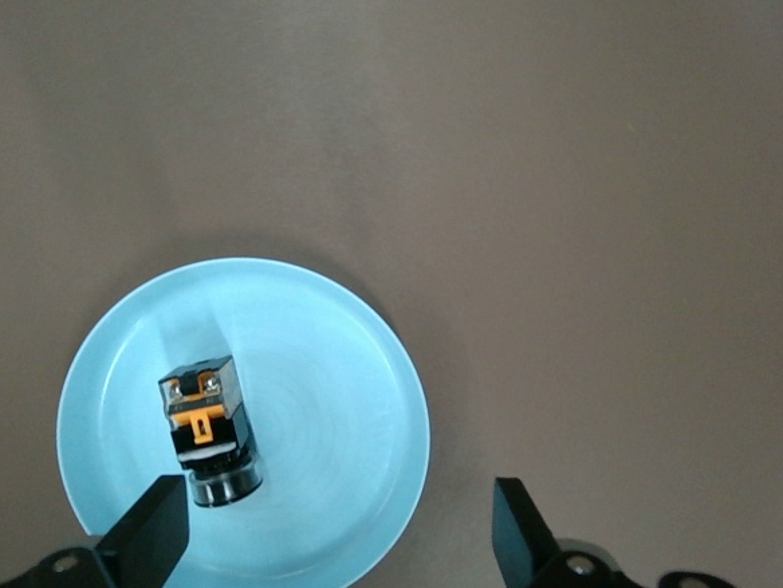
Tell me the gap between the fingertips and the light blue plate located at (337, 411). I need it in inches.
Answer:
Roughly 4 inches.
